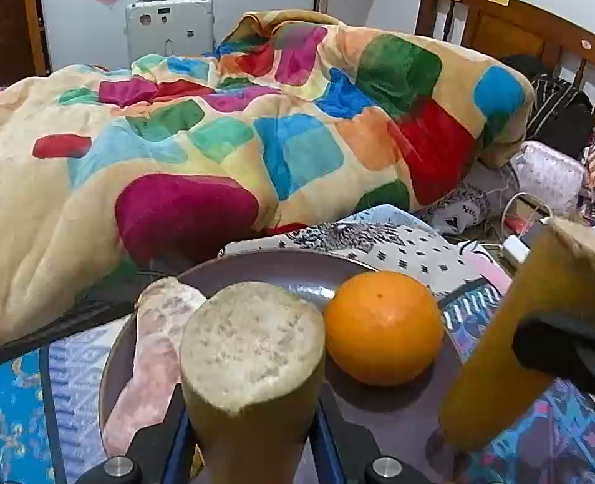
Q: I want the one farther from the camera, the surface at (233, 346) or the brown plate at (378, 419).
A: The brown plate at (378, 419).
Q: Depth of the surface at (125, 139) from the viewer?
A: 41.4 cm.
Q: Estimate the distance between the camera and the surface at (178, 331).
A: 18.7 cm.
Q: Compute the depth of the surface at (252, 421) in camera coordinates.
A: 7.1 cm.
